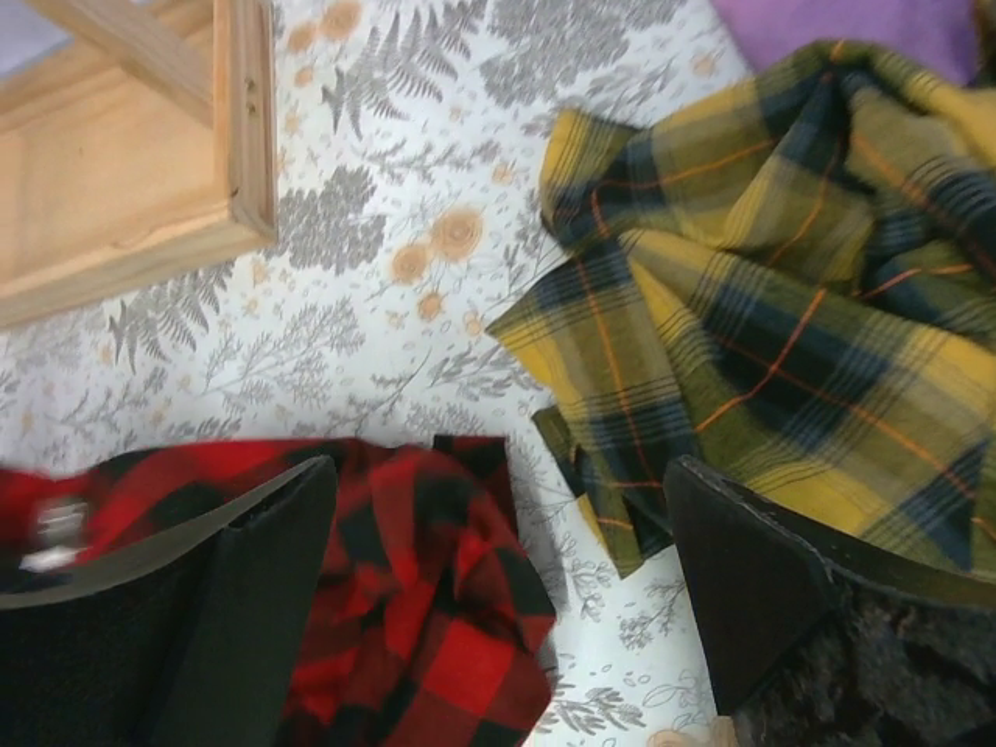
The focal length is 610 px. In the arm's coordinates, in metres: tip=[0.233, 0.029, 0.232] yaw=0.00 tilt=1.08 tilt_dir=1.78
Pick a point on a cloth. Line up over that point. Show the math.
Cloth: at (430, 621)
Where the gripper would land: (628, 469)
Gap right in the image: about -0.116 m
Gap up in the image: about -0.083 m
Image right, in the arm's axes = (cos(yaw), sin(yaw)) = (cos(0.00), sin(0.00)) = (1.000, 0.000)
Image up, in the arm's axes = (-sin(yaw), cos(yaw)) = (0.000, 1.000)
Move = gap right * image right + gap up * image up = -0.116 * (1.000, 0.000) + (-0.083) * (0.000, 1.000) = (-0.116, -0.083) m
New position = tip + move = (0.233, 0.029) + (-0.116, -0.083) = (0.117, -0.054) m
Length of the move = sqrt((-0.116)^2 + (-0.083)^2) = 0.143 m
Lined up before moving (within 0.02 m)? 0.143 >= 0.02, so no
